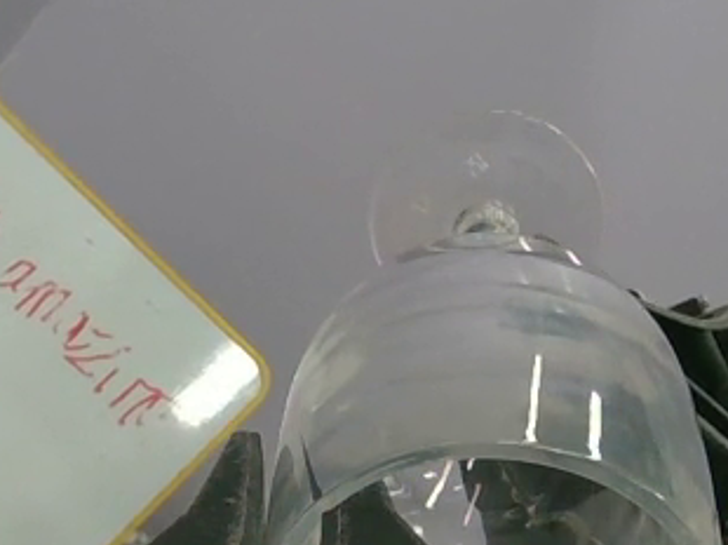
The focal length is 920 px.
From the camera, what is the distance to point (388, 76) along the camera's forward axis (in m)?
0.78

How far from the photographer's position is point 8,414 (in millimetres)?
632

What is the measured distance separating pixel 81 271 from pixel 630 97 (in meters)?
0.43

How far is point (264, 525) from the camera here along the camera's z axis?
4.28 inches

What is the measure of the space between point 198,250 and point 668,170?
1.348 ft

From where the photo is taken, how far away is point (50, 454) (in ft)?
2.07

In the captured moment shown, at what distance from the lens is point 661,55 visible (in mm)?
708

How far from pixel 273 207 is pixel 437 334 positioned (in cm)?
68.7

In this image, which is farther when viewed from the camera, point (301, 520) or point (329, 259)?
point (329, 259)

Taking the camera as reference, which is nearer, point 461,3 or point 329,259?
point 461,3

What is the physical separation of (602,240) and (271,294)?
291mm

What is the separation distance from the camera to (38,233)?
67.8 cm

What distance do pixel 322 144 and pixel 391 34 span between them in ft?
0.35

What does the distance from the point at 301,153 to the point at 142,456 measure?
303 mm

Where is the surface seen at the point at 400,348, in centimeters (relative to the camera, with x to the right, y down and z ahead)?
(0.6, 1.2, 14.1)

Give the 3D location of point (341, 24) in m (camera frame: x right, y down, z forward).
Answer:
(-0.019, -0.206, 0.786)

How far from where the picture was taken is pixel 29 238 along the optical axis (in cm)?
67.5

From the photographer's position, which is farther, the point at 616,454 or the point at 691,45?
the point at 691,45

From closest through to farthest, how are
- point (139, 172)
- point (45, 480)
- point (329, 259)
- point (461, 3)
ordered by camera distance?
point (45, 480)
point (461, 3)
point (329, 259)
point (139, 172)

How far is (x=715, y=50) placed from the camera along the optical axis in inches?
27.39

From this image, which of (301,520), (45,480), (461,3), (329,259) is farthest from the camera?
(329,259)

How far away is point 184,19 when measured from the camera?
2.728 ft

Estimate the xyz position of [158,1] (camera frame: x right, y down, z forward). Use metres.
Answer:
(-0.184, -0.242, 0.837)
